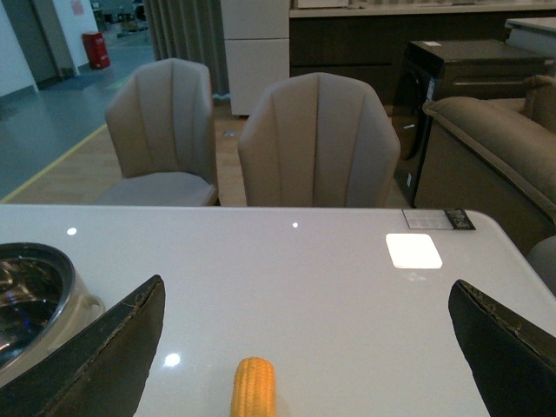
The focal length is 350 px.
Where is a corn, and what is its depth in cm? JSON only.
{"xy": [254, 400], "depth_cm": 35.7}
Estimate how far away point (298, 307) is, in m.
0.552
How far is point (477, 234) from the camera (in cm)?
70.7
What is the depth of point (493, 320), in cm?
8.1
